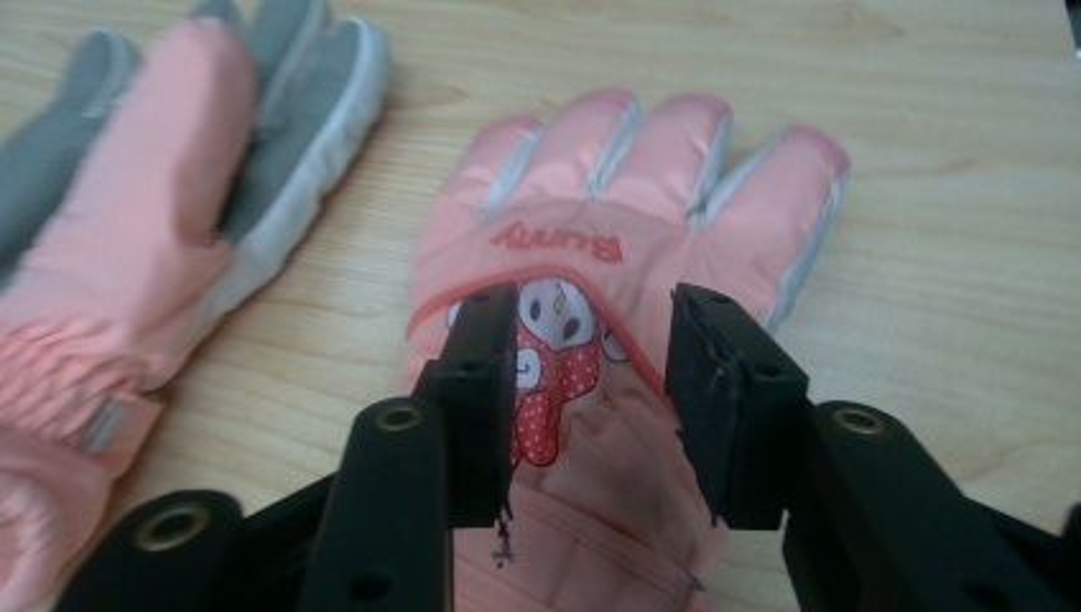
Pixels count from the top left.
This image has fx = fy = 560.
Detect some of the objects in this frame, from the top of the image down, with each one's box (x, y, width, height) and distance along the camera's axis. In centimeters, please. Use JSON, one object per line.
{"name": "pink glove", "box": [0, 20, 255, 589], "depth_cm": 13.3}
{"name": "pink glove", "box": [405, 89, 444, 523], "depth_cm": 14.2}

